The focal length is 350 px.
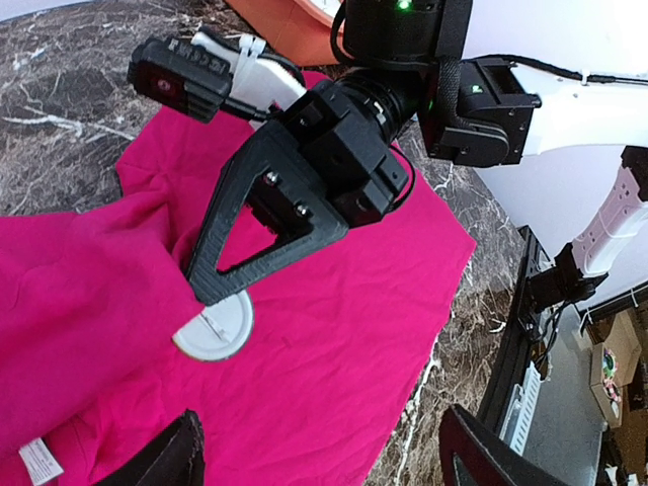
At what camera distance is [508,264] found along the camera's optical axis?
542 mm

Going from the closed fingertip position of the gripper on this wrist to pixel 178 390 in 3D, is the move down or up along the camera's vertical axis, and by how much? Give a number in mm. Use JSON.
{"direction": "down", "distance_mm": 43}

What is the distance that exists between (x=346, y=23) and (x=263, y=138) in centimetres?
9.4

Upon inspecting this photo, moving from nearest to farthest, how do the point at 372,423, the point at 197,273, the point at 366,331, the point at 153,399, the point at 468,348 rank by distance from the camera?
1. the point at 197,273
2. the point at 153,399
3. the point at 372,423
4. the point at 366,331
5. the point at 468,348

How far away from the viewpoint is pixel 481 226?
0.540 meters

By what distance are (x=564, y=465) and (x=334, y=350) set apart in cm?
52.0

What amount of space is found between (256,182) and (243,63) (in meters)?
0.063

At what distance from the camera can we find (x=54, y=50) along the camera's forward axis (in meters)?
0.252

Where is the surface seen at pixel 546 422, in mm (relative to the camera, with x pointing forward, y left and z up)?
(418, -369, -285)

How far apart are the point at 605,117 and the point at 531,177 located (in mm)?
521

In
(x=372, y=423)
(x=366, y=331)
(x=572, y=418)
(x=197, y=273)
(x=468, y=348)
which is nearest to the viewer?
(x=197, y=273)

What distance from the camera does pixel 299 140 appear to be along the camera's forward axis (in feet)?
0.535

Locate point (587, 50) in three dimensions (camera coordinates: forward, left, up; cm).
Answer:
(43.8, -51.1, 36.3)

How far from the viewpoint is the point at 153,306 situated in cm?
13.8

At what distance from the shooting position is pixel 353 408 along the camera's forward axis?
0.269 metres

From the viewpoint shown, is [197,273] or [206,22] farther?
[206,22]

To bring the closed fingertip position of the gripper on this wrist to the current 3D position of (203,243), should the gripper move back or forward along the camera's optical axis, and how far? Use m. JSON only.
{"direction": "forward", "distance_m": 0.055}

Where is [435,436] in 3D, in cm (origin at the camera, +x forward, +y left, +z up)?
(30.1, -12.3, -19.6)

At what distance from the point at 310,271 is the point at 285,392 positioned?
0.109 m

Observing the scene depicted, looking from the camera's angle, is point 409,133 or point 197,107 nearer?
point 197,107

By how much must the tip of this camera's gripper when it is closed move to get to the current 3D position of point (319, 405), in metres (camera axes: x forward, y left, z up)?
(0.162, -0.001, -0.073)

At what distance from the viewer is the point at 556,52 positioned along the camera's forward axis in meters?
0.482

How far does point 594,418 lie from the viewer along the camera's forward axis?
1.771 feet

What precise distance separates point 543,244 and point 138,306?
0.823 metres

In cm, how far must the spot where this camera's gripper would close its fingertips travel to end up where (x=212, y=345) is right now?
7.5

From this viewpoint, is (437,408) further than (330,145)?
Yes

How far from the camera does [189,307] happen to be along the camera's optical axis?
0.139 meters
